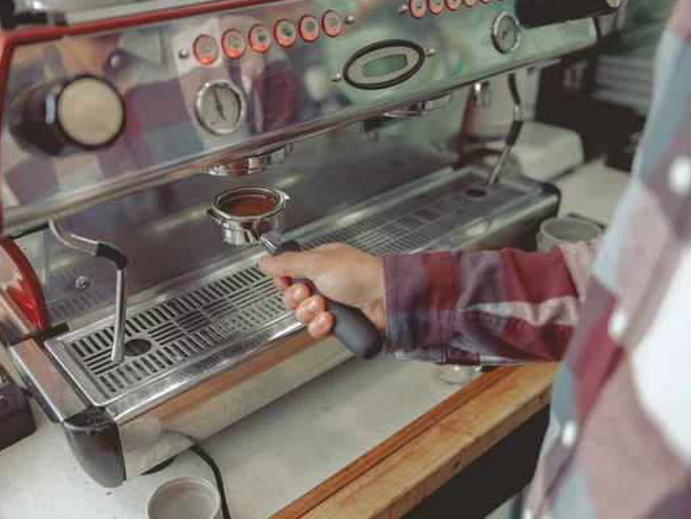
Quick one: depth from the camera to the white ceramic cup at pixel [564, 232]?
128.5 cm

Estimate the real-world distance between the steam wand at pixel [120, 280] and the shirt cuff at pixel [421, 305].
28.1 cm

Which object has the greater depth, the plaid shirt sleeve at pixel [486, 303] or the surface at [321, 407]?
the surface at [321, 407]

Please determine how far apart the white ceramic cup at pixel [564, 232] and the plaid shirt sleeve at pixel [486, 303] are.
36.4 cm

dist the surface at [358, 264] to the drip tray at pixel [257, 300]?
15.6 cm

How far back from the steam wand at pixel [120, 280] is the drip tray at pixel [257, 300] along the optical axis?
15.0 cm

